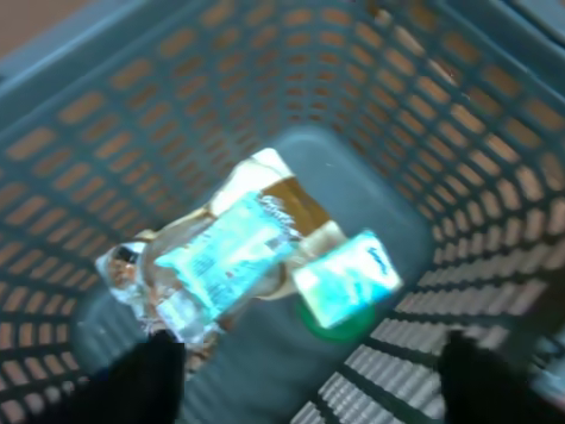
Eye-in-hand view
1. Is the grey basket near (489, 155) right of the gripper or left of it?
Right.
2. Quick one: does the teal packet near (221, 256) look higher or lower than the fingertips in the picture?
Higher.
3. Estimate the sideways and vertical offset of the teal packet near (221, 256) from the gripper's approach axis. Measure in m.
Left: 0.073m / down: 0.123m.
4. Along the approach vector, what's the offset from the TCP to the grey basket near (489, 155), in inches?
~8.7in.
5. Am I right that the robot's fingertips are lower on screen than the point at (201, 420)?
No.
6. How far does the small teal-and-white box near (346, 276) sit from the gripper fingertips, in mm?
~215mm.
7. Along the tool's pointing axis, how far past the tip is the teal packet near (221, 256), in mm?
~238mm.
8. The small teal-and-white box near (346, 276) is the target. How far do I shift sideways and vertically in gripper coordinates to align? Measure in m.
Right: 0.038m / down: 0.106m.
